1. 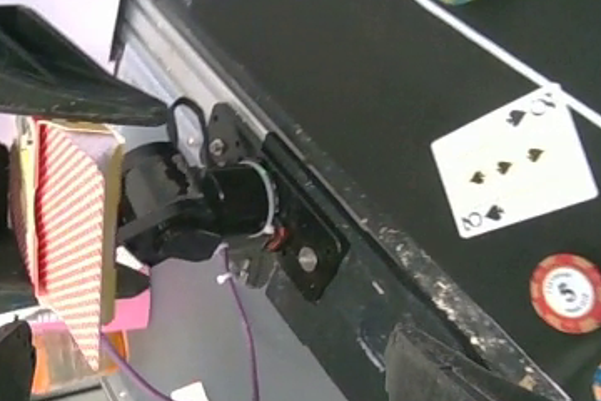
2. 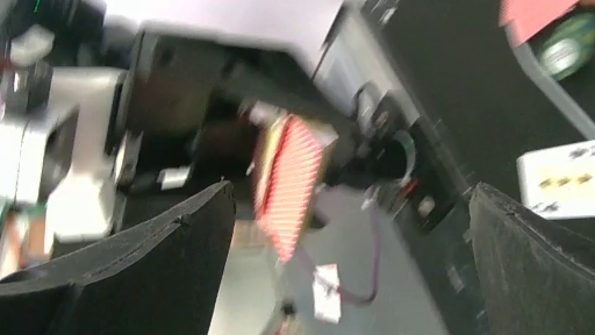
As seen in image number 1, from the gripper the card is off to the right.
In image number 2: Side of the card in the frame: right.
